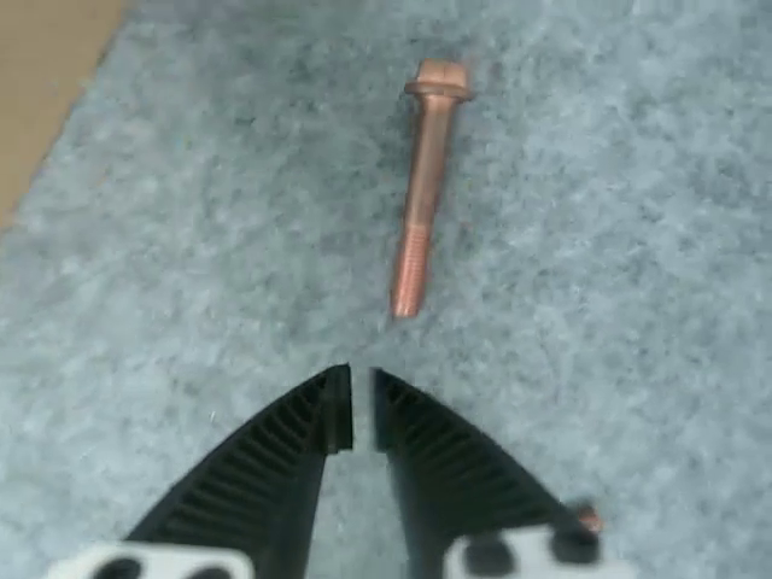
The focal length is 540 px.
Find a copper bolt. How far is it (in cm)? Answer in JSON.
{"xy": [423, 193], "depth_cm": 16.3}
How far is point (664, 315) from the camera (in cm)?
17.6
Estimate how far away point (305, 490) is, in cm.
9.3
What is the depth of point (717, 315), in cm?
17.5
